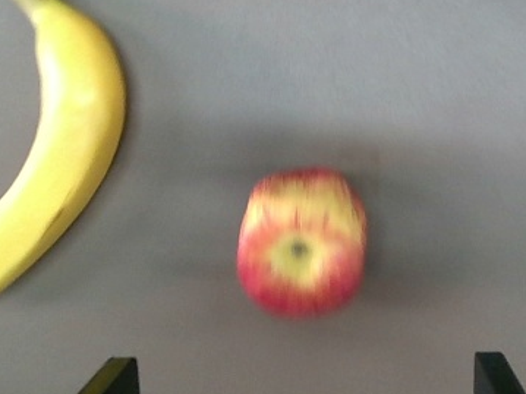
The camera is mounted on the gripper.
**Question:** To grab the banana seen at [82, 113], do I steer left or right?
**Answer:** Left

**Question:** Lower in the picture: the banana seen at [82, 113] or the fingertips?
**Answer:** The fingertips

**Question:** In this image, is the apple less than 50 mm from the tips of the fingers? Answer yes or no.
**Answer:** No

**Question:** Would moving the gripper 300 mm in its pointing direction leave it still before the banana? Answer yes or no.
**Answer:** No

